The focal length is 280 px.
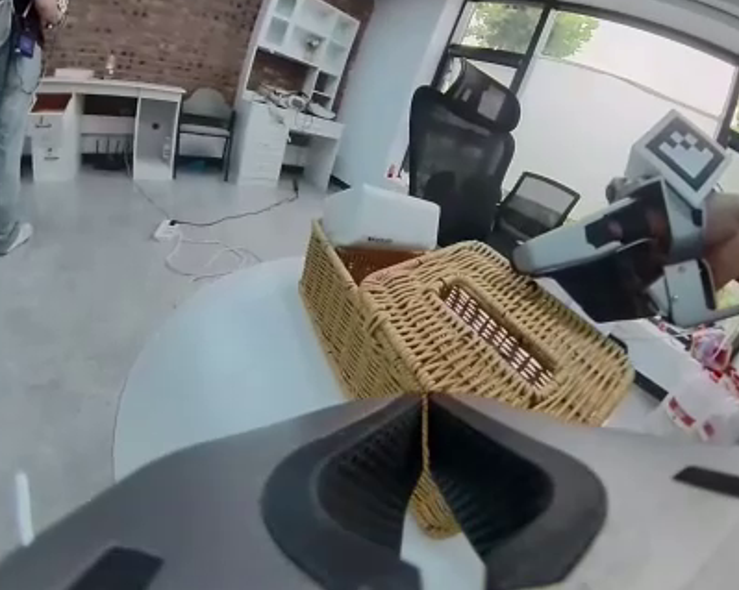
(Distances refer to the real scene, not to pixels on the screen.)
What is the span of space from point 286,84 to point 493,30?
2.32 meters

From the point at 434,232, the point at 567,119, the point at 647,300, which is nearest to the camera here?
the point at 647,300

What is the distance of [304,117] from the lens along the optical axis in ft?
7.96

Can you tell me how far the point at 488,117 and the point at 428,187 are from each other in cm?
36.5

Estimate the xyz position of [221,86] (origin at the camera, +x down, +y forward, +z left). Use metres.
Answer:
(-2.036, 2.257, 1.602)

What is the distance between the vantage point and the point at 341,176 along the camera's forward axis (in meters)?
3.33

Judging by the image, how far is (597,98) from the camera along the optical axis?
145.4cm

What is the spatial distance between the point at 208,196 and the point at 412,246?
2.39m

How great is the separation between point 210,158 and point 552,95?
3.48m

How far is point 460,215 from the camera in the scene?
3.189 feet

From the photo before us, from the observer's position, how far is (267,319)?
0.954 feet

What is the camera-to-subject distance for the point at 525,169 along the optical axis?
2.09 meters

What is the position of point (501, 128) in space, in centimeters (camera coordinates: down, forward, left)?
(-62.8, 85.7, -48.6)

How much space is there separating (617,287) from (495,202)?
1.00 metres

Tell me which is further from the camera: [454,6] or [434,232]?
[454,6]

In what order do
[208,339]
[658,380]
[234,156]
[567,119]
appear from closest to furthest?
1. [208,339]
2. [658,380]
3. [567,119]
4. [234,156]

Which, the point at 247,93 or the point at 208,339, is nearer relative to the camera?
the point at 208,339

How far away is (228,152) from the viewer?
239.2 centimetres

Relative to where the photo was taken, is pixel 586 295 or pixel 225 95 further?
pixel 225 95

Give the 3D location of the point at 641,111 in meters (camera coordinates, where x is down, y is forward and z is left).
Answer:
(-1.378, 1.240, -2.087)

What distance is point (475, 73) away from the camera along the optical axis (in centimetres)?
71.2

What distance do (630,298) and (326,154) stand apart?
3.30 metres

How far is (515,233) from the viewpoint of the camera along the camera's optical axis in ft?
5.76
